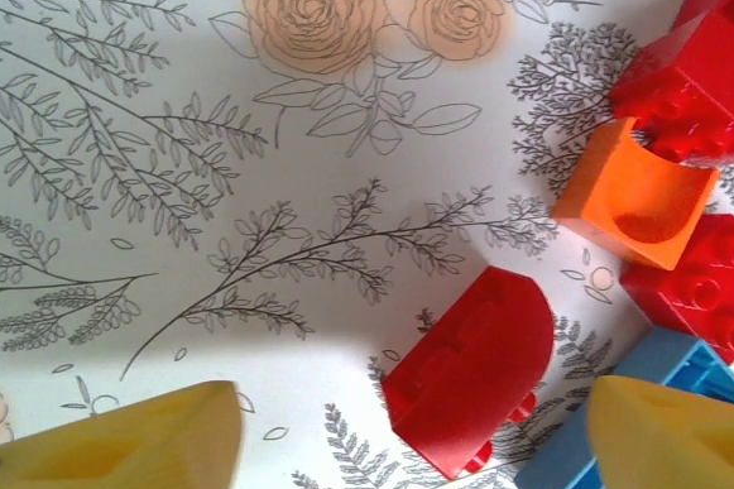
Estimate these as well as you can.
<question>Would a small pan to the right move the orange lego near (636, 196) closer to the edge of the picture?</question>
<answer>no</answer>
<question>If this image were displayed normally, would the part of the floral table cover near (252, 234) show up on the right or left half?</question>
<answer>left</answer>
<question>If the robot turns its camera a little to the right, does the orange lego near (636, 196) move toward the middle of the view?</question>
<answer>yes</answer>
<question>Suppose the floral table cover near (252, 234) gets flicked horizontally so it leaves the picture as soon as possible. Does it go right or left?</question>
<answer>left</answer>
